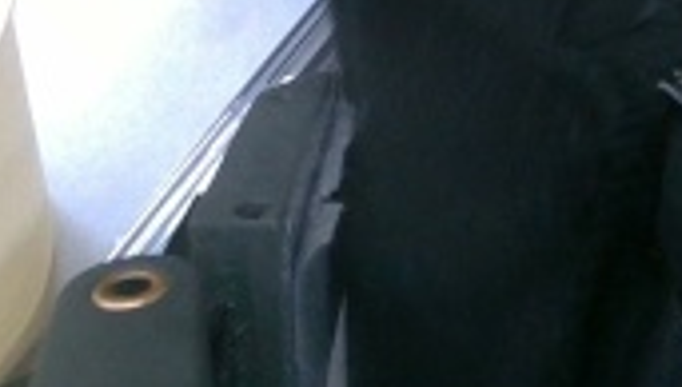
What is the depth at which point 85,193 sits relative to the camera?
5.62 inches

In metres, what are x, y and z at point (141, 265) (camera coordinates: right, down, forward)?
(-0.016, 0.006, 0.074)

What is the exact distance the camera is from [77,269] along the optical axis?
0.138m

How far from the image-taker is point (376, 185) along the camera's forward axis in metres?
0.092

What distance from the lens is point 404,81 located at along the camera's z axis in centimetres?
9.6

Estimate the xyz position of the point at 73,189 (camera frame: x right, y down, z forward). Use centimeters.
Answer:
(-4.2, -0.1, 14.3)

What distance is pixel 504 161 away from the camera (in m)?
0.094

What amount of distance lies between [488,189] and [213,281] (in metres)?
0.034

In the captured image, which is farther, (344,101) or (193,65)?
(193,65)

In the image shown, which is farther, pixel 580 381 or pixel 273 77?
pixel 273 77

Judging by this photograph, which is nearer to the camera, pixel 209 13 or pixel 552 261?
pixel 552 261

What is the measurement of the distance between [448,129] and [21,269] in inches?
2.48

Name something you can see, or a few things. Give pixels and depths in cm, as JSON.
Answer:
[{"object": "black sock", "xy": [476, 9], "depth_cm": 9.7}]

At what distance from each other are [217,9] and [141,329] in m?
0.103

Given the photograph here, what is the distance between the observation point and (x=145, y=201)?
5.65 inches

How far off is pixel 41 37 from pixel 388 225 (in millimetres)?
88

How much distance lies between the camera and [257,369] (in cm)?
7.5

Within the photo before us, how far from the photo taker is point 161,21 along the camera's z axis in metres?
0.157
